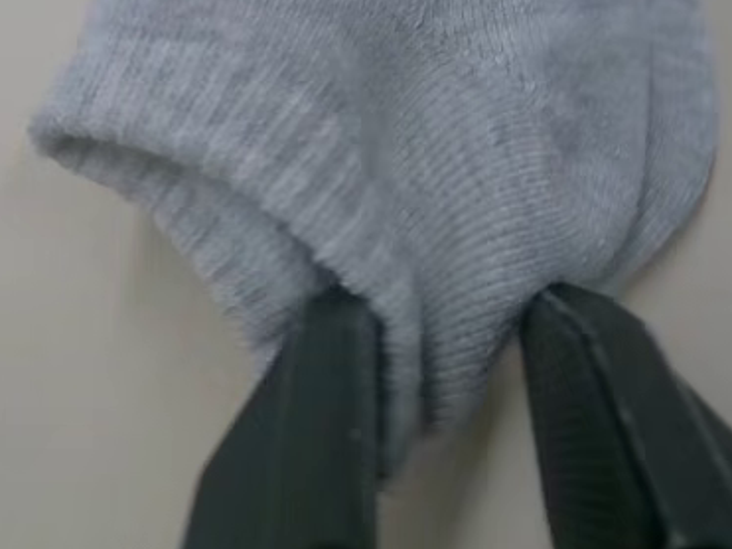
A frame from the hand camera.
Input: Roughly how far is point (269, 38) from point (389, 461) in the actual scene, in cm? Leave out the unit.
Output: 5.0
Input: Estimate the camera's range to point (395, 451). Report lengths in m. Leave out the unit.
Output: 0.083
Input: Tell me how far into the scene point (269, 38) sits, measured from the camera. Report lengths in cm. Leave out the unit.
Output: 9.0
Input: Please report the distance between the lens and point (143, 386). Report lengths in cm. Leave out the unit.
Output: 10.5
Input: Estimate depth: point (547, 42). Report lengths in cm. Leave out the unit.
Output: 10.5
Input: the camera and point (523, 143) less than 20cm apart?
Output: yes
